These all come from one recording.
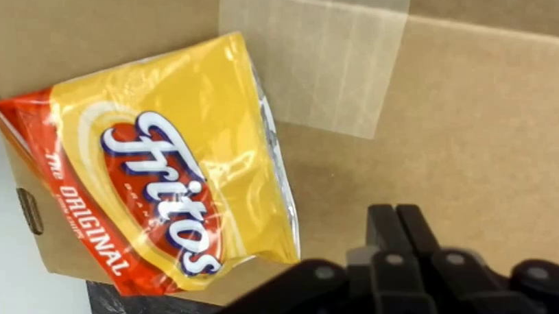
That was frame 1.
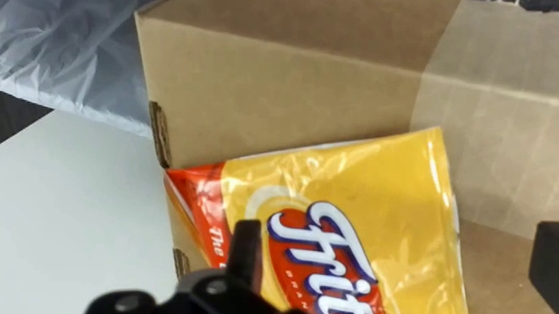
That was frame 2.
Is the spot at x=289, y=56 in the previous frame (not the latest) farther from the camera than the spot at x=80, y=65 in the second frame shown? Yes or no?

No

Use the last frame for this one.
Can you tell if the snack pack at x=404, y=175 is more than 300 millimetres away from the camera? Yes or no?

No

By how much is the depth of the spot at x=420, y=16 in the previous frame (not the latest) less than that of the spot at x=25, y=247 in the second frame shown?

576 millimetres

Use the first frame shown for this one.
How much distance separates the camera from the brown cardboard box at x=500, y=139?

~220 millimetres

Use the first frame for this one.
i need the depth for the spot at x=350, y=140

~236 millimetres

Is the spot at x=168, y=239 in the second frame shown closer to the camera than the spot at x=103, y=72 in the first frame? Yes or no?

No

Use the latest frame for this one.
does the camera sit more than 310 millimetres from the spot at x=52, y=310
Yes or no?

Yes

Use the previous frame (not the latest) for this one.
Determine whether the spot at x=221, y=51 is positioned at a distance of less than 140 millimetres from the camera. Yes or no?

No

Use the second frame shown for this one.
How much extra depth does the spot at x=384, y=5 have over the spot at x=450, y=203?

~49 millimetres

